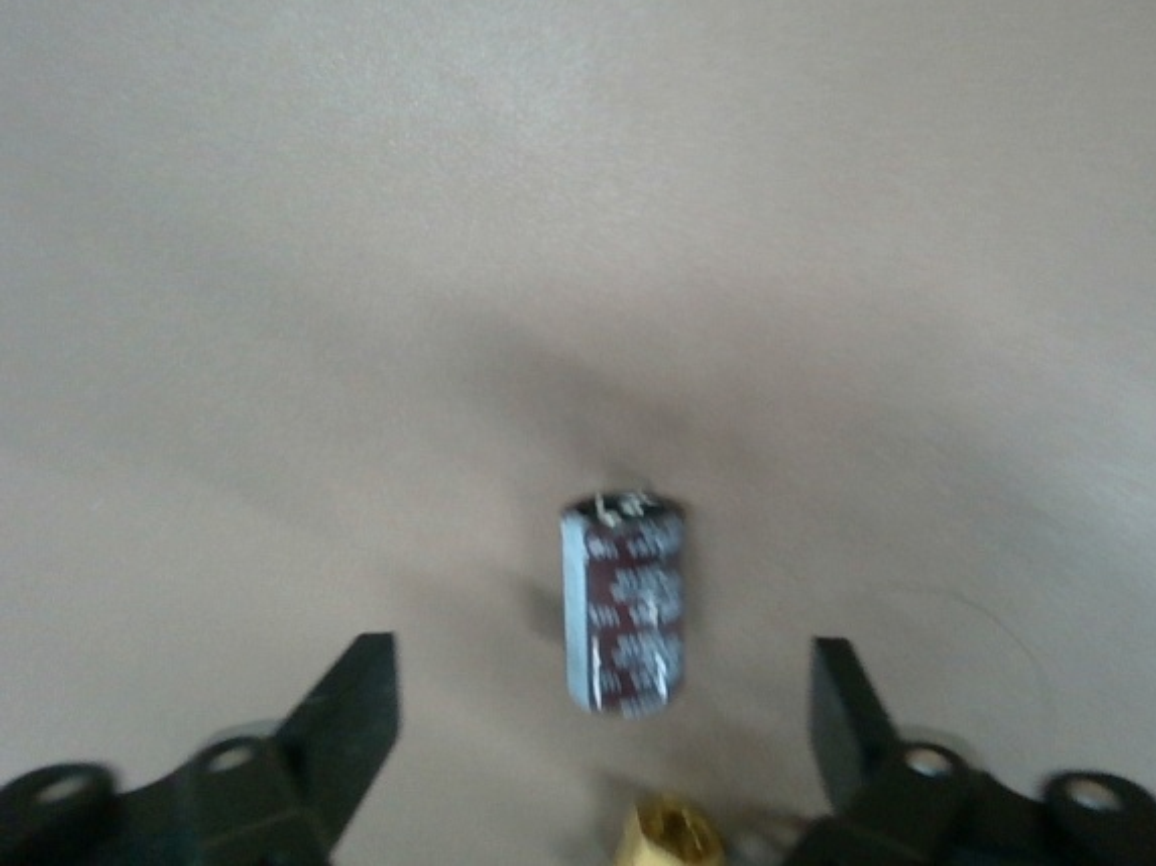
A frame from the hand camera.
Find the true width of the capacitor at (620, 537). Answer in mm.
From the image, the width of the capacitor at (620, 537) is estimated at 27 mm.
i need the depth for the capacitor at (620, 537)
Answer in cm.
The capacitor at (620, 537) appears at a camera distance of 18.2 cm.
